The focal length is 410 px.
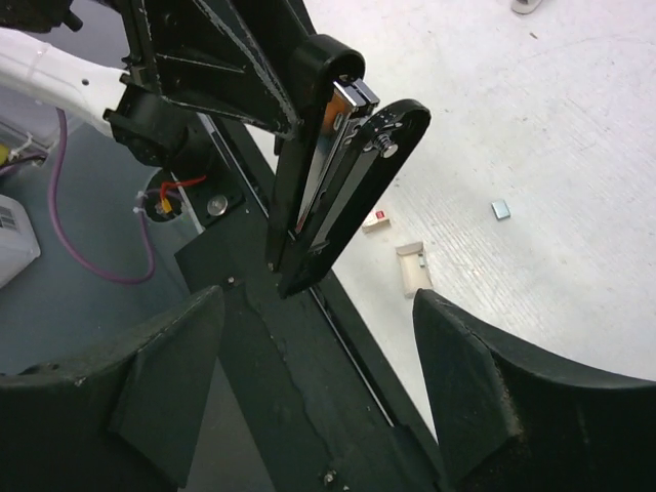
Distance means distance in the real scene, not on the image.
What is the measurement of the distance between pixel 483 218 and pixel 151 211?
1.448 ft

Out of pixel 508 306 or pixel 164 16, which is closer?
pixel 164 16

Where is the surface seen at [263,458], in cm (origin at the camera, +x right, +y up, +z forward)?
(-6.4, -22.3, 41.7)

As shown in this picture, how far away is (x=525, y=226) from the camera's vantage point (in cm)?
39.9

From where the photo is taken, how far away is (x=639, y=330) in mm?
341

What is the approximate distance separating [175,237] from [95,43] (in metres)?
0.378

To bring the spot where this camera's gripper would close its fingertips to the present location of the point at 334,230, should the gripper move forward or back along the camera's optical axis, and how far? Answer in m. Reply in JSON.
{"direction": "forward", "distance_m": 0.056}

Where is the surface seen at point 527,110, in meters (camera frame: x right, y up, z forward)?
(0.219, 0.146, 0.436)

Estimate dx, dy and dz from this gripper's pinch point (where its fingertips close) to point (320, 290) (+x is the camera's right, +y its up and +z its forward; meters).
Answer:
(-0.003, -0.033, 0.307)

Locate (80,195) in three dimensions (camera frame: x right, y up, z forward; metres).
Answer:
(-0.395, 0.079, 0.644)

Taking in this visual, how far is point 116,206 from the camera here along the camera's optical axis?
60.8 cm

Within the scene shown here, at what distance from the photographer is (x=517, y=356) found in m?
0.082

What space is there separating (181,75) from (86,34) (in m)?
0.593

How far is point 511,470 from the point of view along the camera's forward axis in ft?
0.244

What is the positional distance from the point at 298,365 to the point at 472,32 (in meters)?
0.447

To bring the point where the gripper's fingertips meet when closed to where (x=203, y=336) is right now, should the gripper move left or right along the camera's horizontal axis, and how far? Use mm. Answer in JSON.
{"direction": "left", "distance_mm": 35}

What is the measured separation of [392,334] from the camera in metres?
0.411

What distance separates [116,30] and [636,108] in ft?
2.411

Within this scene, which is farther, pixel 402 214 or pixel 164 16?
pixel 402 214

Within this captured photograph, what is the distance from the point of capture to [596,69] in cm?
42.4

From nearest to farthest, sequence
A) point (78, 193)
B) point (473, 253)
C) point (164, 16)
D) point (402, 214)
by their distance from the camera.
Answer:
point (164, 16) < point (473, 253) < point (402, 214) < point (78, 193)

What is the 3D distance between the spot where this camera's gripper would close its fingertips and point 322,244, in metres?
0.066

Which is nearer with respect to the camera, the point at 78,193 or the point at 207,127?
the point at 207,127

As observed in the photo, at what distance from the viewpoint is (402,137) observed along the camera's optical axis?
0.534 ft

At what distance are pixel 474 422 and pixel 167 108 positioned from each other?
46.6cm

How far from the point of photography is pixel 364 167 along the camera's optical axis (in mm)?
170

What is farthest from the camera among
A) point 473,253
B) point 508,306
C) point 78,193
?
point 78,193
